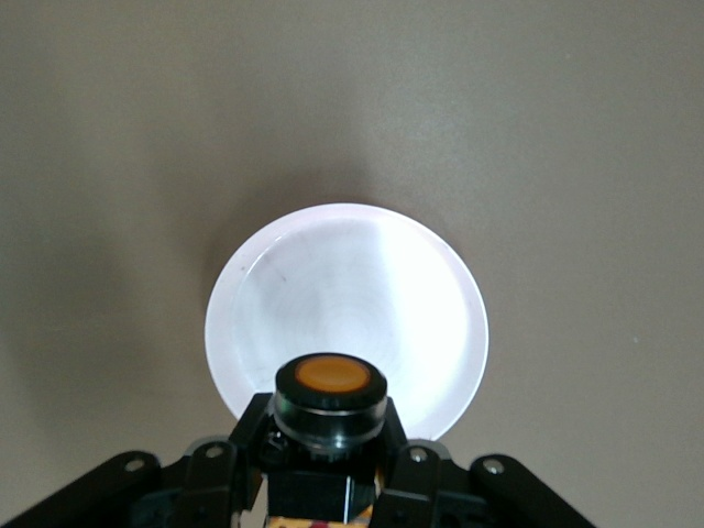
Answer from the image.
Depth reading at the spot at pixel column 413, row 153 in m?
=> It's 0.267 metres away.
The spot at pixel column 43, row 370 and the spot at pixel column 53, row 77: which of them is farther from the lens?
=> The spot at pixel column 43, row 370 is more distant.
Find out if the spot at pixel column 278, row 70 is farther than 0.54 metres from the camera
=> No.
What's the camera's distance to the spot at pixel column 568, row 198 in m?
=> Looks like 0.271 metres.
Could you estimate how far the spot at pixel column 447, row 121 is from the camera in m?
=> It's about 0.262 metres away.
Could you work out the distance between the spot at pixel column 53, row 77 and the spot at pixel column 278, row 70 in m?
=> ~0.140 metres
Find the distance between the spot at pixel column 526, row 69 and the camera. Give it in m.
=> Somewhere near 0.255 metres.
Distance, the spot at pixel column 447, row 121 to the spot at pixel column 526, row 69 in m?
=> 0.055 metres or so.
